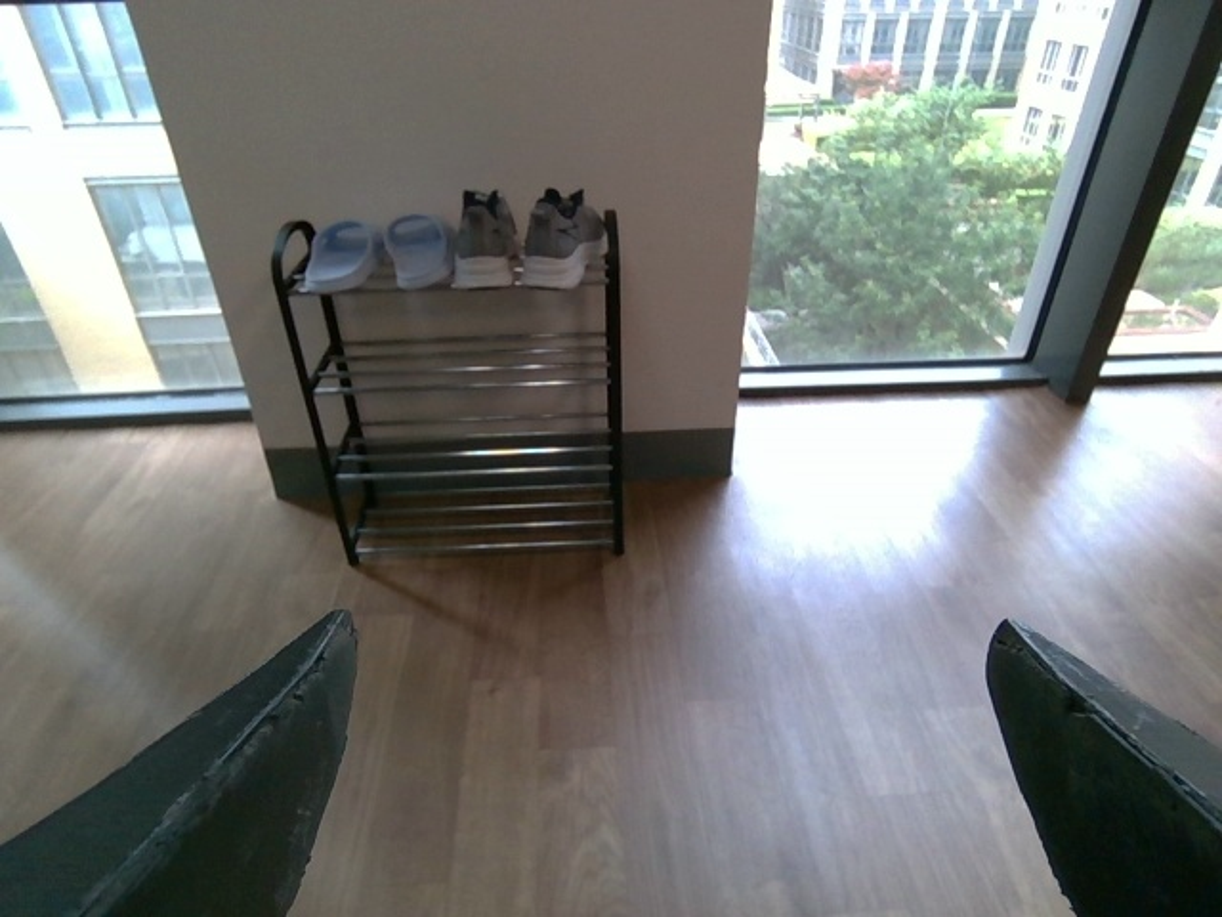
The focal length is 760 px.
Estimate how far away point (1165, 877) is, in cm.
7.2
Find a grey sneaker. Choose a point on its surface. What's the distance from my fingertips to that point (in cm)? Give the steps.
Where the fingertips would meet: pixel (671, 638), depth ≈ 10.0 cm
Grey sneaker: pixel (566, 234), depth ≈ 111.1 cm
Ahead = object depth - fingertip depth = 111.1 - 10.0 = 101.1 cm
Right of the fingertips ≈ -7.4 cm
Down from the fingertips ≈ -36.4 cm
Total distance = √(ahead² + right² + down²) = √(101.1² + (-7.4)² + (-36.4)²) = 107.7 cm
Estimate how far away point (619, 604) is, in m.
1.185
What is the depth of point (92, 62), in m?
1.356
